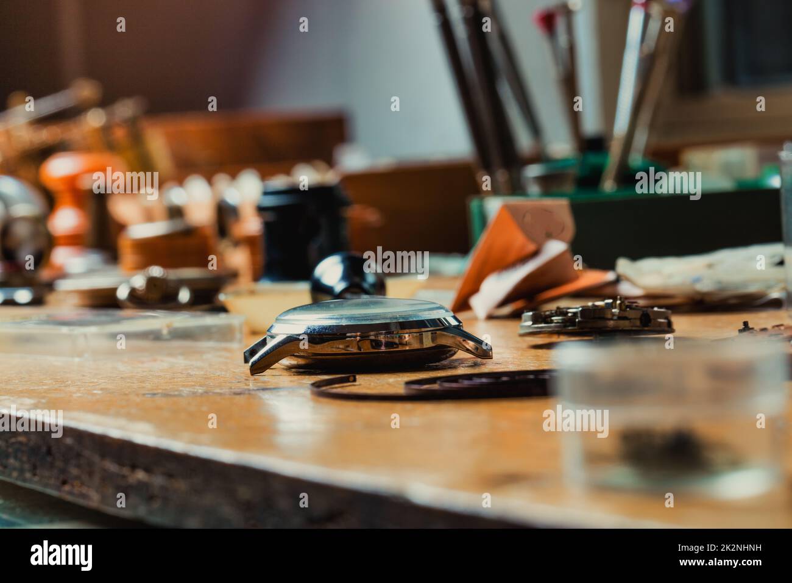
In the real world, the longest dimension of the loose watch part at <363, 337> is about two inches.
